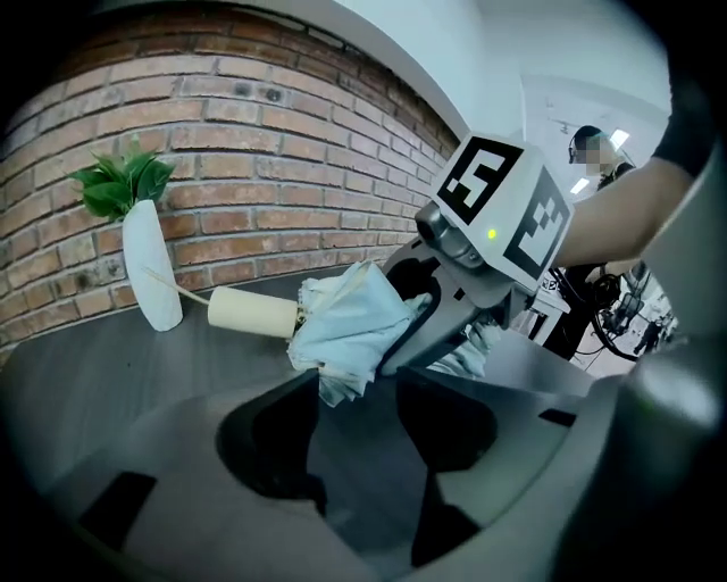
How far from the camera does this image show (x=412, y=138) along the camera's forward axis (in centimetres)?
54.1

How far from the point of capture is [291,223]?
1.335 ft

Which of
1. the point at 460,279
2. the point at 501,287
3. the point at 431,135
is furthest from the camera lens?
the point at 431,135

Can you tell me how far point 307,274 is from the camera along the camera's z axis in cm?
47.5

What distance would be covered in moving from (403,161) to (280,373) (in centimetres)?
75.4

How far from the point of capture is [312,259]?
0.49 meters

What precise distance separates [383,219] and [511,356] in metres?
0.58

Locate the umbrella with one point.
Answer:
[347, 323]

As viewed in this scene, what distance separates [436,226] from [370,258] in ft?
1.80

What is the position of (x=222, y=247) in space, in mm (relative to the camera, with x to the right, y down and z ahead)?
(-314, -93, 315)

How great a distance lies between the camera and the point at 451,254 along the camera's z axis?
0.363 feet

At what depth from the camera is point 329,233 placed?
496mm

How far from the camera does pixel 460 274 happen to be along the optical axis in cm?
11.0

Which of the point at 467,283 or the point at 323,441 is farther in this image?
the point at 323,441

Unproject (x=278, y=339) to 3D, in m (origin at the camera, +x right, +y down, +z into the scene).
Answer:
(-0.128, 0.078, 0.241)

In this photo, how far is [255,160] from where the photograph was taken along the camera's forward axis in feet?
0.94

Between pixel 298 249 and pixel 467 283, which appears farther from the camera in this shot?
pixel 298 249

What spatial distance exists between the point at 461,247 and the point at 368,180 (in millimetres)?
520
